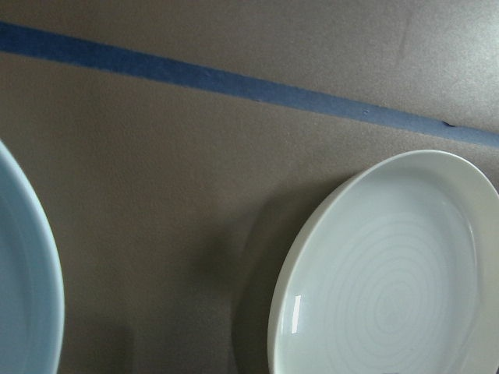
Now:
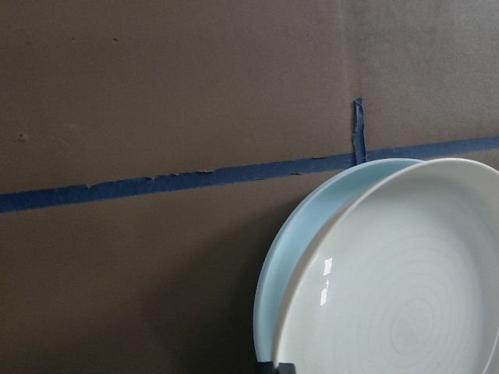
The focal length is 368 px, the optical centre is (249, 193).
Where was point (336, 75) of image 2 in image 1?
out of view
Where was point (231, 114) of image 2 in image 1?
out of view
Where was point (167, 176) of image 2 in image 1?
out of view
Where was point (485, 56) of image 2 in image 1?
out of view
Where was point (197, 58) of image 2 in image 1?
out of view
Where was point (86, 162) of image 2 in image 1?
out of view
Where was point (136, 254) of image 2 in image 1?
out of view
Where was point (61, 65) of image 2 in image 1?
out of view
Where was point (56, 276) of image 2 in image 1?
out of view
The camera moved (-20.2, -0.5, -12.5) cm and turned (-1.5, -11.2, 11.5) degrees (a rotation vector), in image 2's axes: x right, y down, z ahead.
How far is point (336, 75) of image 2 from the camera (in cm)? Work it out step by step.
Match in image 1: out of view, so can't triangulate
Depth by eye ≈ 23.8 cm
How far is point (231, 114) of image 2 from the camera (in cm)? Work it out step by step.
Match in image 1: out of view, so can't triangulate
Depth by eye ≈ 22.1 cm
